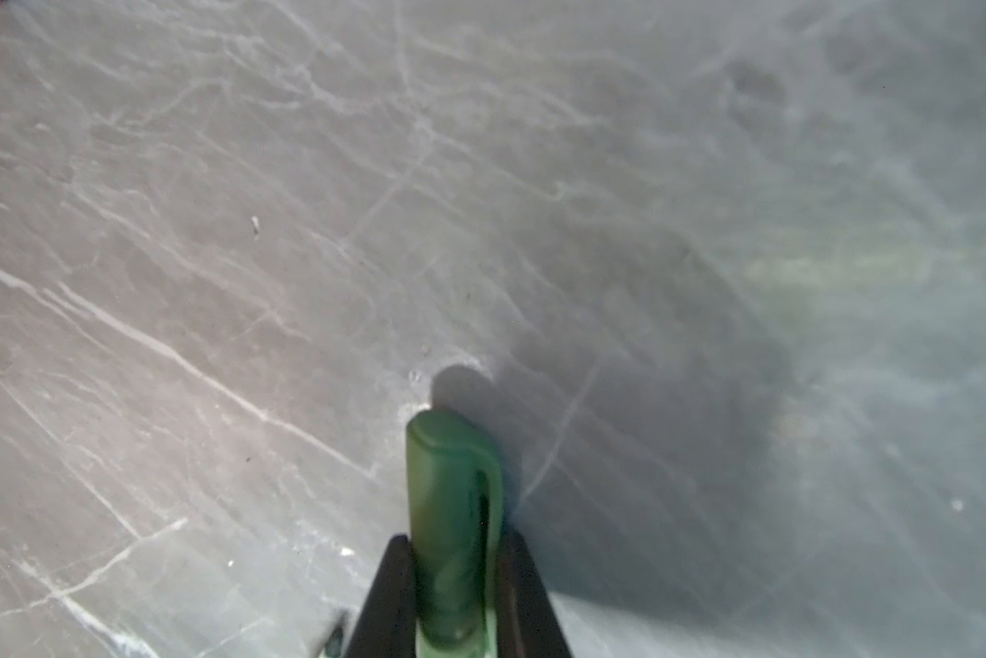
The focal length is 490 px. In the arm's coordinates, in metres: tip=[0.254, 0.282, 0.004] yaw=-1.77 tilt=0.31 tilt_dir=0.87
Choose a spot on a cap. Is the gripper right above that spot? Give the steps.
Cap: at (449, 481)
Going straight down, the gripper lands at: (463, 560)
Offset right in the picture ≈ 0.000 m
Offset up in the picture ≈ 0.022 m
Picture right, in the arm's axes = (cos(yaw), sin(yaw)) = (cos(-1.77), sin(-1.77)) = (-0.198, -0.980)
Picture up, in the arm's axes = (-sin(yaw), cos(yaw)) = (0.980, -0.198)
Move = offset right × picture right + offset up × picture up = 0.000 × (-0.198, -0.980) + 0.022 × (0.980, -0.198) = (0.022, -0.004) m
Goal = tip + move = (0.254, 0.282) + (0.022, -0.004) = (0.276, 0.278) m
Distance to move = √(0.022² + (-0.004)²) = 0.022 m
Lined up (within 0.02 m)? 0.022 ≥ 0.02, so no
